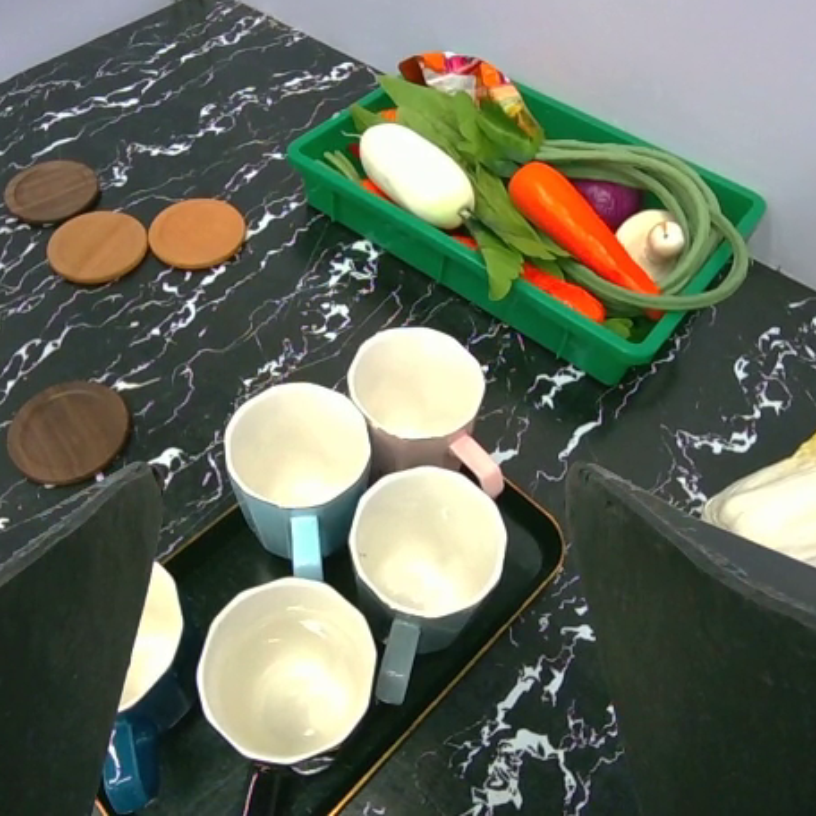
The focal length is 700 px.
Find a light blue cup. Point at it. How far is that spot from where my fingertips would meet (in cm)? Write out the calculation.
Where the fingertips would meet: at (365, 485), depth: about 14.9 cm
Light blue cup: at (297, 441), depth: about 42.3 cm
Ahead = object depth - fingertip depth = 42.3 - 14.9 = 27.4 cm
Right of the fingertips: about -4.4 cm
Down from the fingertips: about 0.9 cm
Straight-line distance = sqrt(ahead^2 + right^2 + down^2) = sqrt(27.4^2 + (-4.4)^2 + 0.9^2) = 27.8 cm
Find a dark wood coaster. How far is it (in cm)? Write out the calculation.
Location: (70, 430)
Edge pixels: (20, 468), (119, 394)
Span in the image = sqrt((119 - 20)^2 + (468 - 394)^2) = 124 px
Physical span: about 8.8 cm
Distance = focal length * physical span / span in the image = 700 * 8.8 / 124 = 49.7 cm
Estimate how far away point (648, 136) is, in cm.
66.4
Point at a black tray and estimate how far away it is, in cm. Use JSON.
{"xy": [221, 561], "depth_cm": 46.9}
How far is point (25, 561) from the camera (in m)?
0.092
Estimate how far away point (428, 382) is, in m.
0.447
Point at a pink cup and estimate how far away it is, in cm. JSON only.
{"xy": [416, 385], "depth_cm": 44.8}
